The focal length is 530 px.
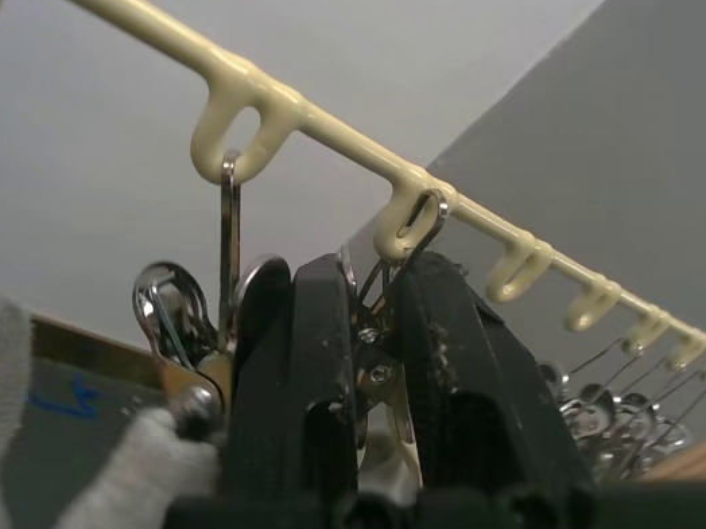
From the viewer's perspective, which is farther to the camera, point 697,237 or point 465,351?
point 697,237

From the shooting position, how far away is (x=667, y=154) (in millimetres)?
675

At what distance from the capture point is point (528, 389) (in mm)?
67

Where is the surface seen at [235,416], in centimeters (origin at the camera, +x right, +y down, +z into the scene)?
(-1.5, 1.9, 6.5)

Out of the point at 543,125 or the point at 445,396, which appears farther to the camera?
the point at 543,125

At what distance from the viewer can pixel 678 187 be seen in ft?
2.120

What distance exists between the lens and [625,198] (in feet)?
2.277

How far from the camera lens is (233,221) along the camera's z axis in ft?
0.320

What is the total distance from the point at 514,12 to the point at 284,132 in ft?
2.752

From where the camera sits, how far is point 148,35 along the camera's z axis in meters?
0.079

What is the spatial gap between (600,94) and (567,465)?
2.736ft

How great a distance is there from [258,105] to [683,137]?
2.428ft

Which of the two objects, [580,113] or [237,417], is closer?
[237,417]

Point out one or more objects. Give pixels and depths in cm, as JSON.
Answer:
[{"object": "metal clip", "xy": [375, 357], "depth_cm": 9.7}]

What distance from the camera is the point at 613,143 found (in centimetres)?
73.2

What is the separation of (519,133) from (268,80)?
834 mm

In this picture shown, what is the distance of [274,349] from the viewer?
0.236ft

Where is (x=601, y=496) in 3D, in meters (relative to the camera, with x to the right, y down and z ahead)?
(0.022, 0.021, 0.049)
